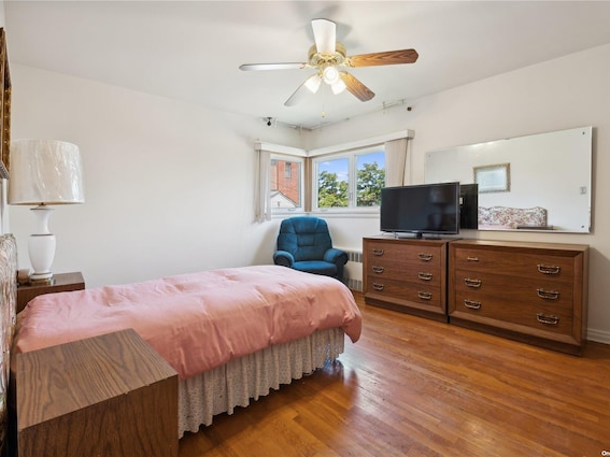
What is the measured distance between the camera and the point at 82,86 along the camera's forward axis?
117 inches

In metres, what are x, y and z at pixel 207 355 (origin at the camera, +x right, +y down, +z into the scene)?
(-0.48, 0.62, 1.51)

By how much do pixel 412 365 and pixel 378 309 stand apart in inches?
51.9

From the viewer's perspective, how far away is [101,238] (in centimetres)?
312

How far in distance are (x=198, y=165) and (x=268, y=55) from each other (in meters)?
1.70

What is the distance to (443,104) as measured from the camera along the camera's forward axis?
356 centimetres

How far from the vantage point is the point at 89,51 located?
251cm

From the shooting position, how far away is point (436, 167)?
3612 mm

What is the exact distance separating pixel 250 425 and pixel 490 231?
9.52 feet

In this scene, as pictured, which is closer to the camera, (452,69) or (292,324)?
(292,324)

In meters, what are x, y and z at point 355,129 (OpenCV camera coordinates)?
(0.71, -1.40, 4.43)

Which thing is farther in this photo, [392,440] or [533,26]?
[533,26]

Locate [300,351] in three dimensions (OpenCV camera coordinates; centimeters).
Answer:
(-3, 81, 206)

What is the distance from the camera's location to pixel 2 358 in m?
0.85

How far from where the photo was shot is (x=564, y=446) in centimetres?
152

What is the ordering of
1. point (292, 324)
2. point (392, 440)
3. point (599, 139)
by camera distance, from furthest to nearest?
point (599, 139) > point (292, 324) > point (392, 440)

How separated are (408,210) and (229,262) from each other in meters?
2.35

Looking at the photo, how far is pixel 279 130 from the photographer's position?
4.75 metres

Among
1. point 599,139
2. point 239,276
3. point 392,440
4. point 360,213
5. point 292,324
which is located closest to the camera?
point 392,440

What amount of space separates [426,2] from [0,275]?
2619 millimetres

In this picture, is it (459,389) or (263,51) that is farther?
(263,51)

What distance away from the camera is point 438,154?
3591mm

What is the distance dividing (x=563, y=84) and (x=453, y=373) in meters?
2.69
